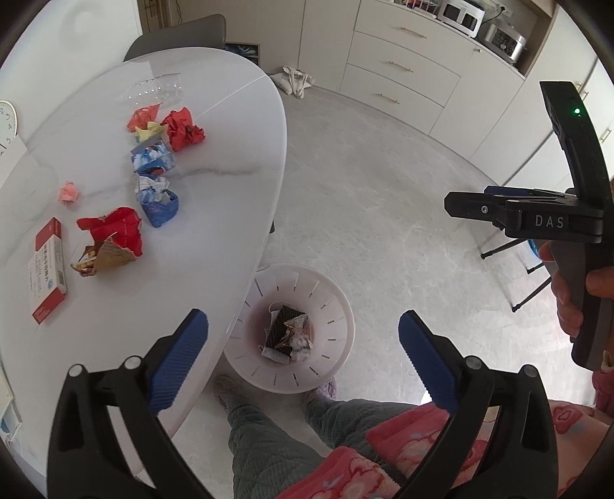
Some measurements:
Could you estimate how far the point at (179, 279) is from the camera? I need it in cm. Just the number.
20.9
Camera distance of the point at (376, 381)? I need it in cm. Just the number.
83.5
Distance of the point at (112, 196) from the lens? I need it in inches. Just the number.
9.5
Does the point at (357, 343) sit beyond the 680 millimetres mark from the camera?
yes
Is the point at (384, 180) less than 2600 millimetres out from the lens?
yes
